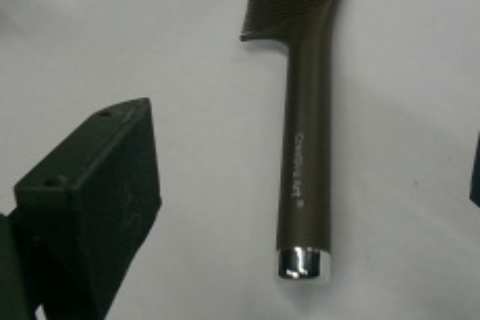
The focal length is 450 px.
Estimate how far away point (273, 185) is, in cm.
18.3
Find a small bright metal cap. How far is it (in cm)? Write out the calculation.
Location: (304, 262)
Opposite edges: (279, 261), (329, 267)
Apparent size = sqrt((329 - 279)**2 + (267 - 261)**2) = 50 px
Physical size ~ 1.6 cm
Depth = focal length * physical size / apparent size = 450 * 1.6 / 50 = 14.4 cm
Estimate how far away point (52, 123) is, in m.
0.24
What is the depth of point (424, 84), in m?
0.18
